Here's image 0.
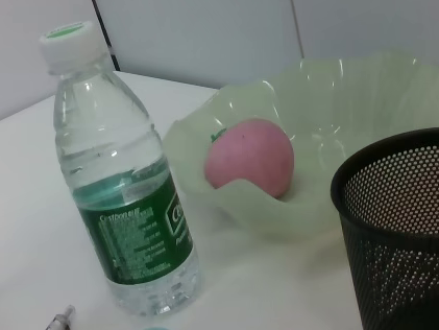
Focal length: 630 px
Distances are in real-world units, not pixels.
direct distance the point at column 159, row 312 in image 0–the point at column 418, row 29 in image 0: 11 in
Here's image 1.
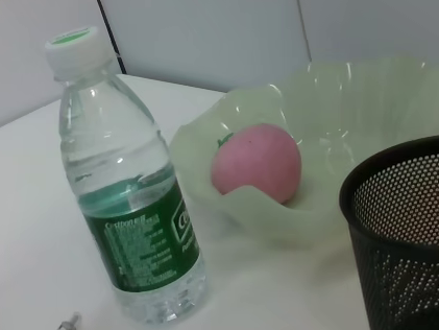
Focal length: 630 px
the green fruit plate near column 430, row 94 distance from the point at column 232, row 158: 6 in
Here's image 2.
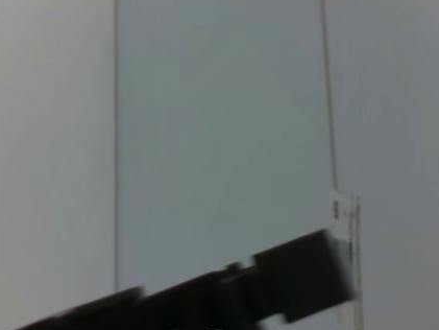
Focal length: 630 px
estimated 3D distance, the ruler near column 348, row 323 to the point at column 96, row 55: 20 in
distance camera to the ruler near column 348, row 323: 21 in
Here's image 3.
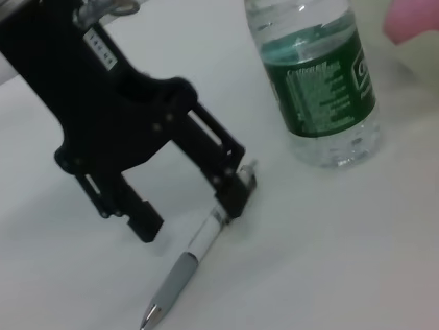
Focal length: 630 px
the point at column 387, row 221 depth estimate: 14 in
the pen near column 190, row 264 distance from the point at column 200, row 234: 1 in
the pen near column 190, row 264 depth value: 15 in
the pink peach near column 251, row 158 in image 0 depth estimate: 17 in
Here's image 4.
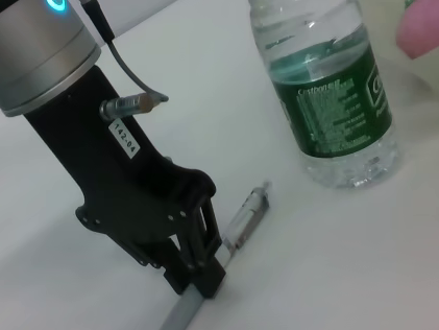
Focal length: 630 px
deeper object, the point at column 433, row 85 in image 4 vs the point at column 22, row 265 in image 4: the point at column 22, row 265 in image 4
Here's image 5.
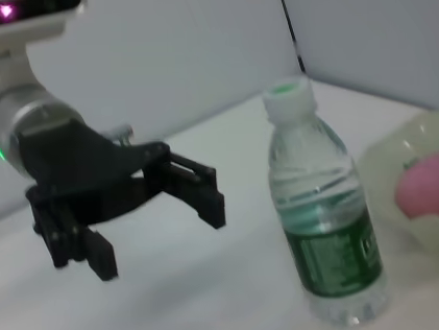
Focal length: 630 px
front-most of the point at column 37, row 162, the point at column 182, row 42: the point at column 37, row 162
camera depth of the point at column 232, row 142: 33 in
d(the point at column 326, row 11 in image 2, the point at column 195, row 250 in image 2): 11 in
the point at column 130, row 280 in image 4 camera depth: 16 in
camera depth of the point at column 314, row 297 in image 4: 13 in
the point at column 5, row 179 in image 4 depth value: 24 in
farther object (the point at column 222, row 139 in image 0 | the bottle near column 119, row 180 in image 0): the point at column 222, row 139 in image 0
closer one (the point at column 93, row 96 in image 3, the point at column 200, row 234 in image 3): the point at column 93, row 96 in image 3
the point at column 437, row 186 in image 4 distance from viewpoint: 14 in
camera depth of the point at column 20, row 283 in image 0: 18 in
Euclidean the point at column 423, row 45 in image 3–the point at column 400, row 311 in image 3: 6 in
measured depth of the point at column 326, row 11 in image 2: 22 in
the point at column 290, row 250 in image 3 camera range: 14 in
